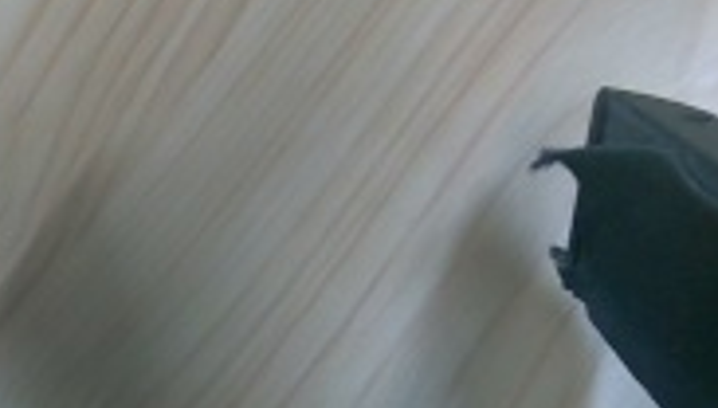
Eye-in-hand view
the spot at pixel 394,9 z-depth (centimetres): 12.5
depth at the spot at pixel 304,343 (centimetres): 10.9
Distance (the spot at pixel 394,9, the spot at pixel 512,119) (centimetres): 2.3
